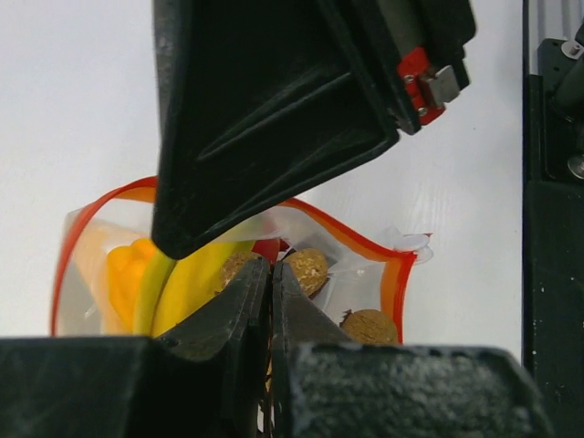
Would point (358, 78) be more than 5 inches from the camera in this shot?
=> No
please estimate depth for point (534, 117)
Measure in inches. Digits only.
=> 17.0
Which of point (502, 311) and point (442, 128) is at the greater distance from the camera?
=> point (442, 128)
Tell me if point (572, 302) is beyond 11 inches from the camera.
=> Yes
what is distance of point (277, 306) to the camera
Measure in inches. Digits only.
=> 3.8
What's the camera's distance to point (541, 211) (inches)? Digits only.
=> 15.3
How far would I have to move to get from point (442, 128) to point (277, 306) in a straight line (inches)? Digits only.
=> 15.6
